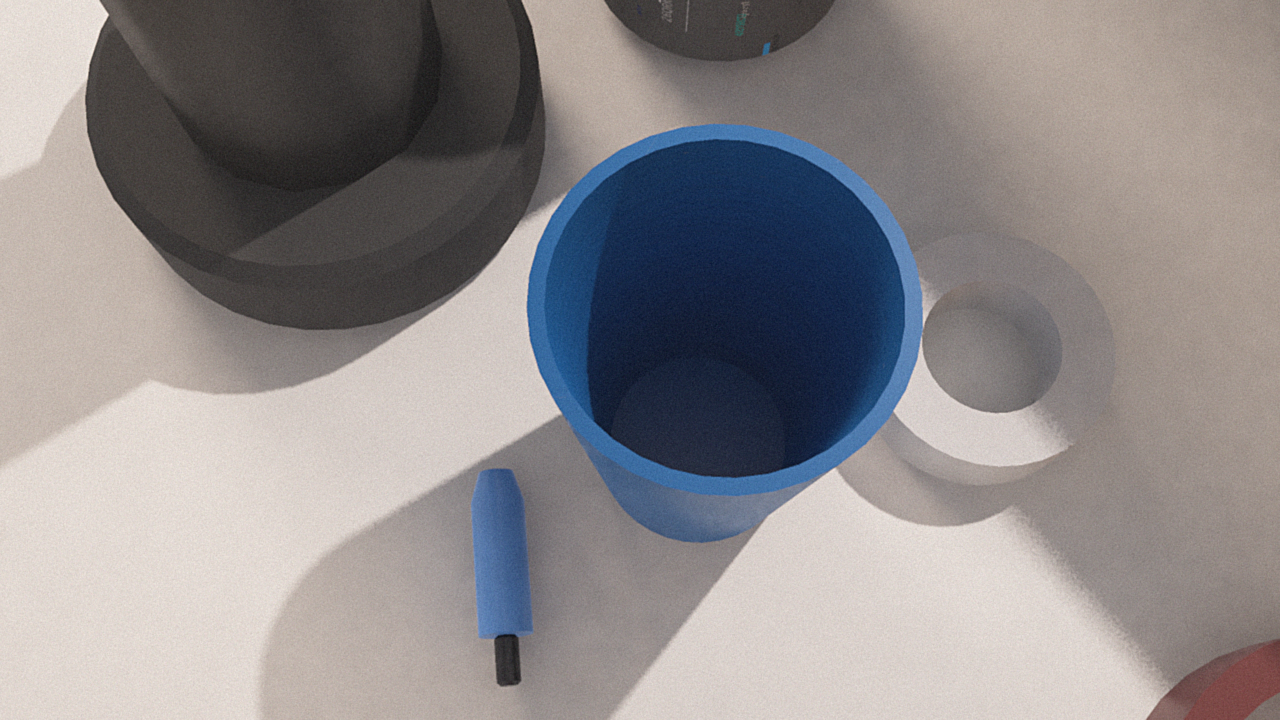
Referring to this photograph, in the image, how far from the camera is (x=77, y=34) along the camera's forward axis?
35.0cm

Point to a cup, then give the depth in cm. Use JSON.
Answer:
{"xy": [722, 322], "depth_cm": 30.0}

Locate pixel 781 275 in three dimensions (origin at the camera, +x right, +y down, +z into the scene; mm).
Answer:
(29, -17, 271)

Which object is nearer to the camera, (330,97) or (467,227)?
(330,97)

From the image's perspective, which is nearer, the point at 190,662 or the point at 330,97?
the point at 330,97

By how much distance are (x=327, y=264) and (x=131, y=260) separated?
0.068 meters

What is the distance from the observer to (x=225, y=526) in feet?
1.015

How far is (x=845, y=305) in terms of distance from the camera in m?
0.256

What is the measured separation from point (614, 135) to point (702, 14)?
0.128 ft

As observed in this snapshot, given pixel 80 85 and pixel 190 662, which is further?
pixel 80 85

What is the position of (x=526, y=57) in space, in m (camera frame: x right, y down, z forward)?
(-0.026, -0.070, 0.310)

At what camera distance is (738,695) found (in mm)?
299

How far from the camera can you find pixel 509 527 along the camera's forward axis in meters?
0.298

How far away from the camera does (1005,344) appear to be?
32.5 centimetres

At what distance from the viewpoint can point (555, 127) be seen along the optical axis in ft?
1.123

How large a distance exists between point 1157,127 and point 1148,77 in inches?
0.57

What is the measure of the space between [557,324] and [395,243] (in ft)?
0.234

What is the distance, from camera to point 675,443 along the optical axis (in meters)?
0.312
